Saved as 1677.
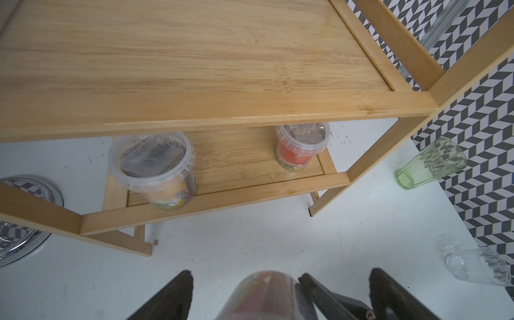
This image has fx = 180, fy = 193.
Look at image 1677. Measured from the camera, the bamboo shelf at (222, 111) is 11 centimetres away.
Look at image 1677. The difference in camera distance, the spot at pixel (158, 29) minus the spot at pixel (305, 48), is -3 centimetres.
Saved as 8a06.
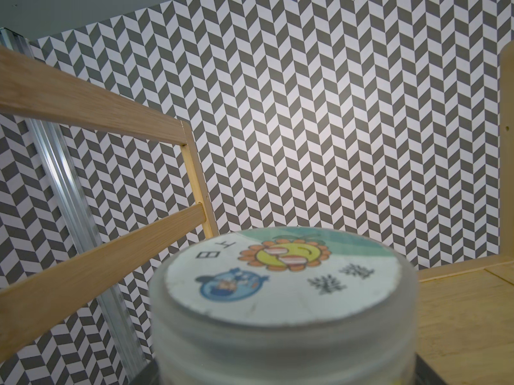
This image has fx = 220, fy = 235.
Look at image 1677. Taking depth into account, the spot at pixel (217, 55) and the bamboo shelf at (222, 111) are 6 centimetres apart.
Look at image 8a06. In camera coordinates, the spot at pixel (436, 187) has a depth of 44 centimetres.
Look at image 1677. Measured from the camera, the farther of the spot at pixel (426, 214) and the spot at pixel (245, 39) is the spot at pixel (426, 214).
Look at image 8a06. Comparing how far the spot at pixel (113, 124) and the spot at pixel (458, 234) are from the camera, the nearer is the spot at pixel (113, 124).
